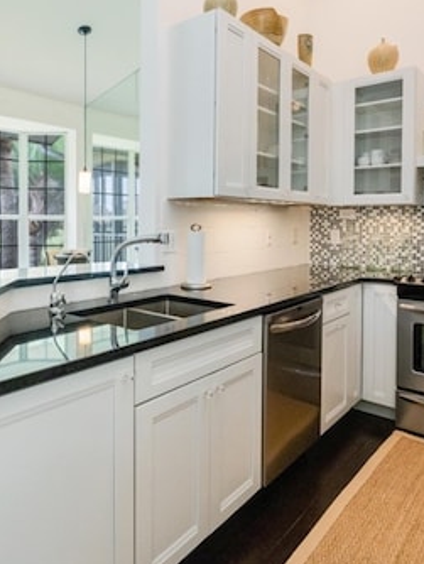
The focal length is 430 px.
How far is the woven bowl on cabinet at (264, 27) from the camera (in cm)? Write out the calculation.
Edge pixels: (242, 14), (283, 41)
Physical size ≈ 29.4 cm
Apparent size = √((283 − 242)² + (41 − 14)²) = 49 px
Distance from the camera = focal length × physical size ÷ apparent size = 430 × 29.4 ÷ 49 = 258.0 cm
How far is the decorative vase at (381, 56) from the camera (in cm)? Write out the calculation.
Edge pixels: (382, 38), (382, 73)
Physical size ≈ 25.1 cm
Apparent size = 73 − 38 = 35 px
Distance from the camera = focal length × physical size ÷ apparent size = 430 × 25.1 ÷ 35 = 308.4 cm
